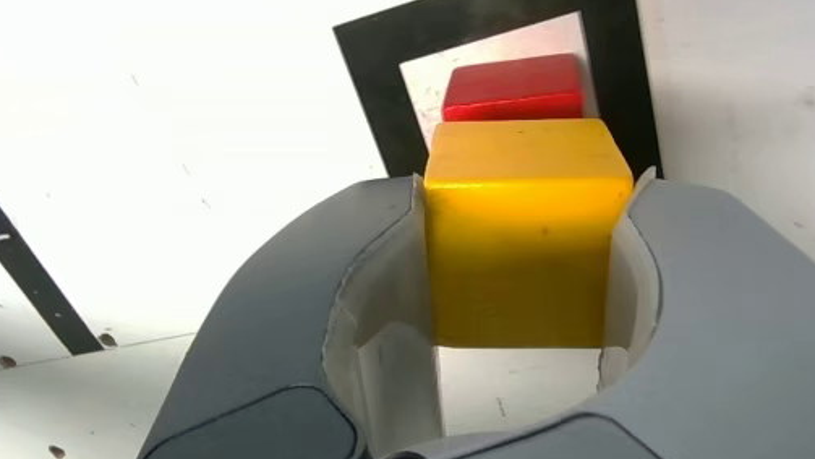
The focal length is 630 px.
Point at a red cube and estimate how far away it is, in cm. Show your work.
Location: (530, 88)
Edges: (448, 91), (581, 85)
Size in the image = √((581 - 448)² + (91 - 85)²) = 133 px
True size ≈ 3.8 cm
Distance = focal length · true size / size in the image = 630 · 3.8 / 133 = 18.0 cm
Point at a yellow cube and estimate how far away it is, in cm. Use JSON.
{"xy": [525, 197], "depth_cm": 11.2}
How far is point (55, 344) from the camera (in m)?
0.313
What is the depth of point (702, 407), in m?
0.065
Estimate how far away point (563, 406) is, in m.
0.291
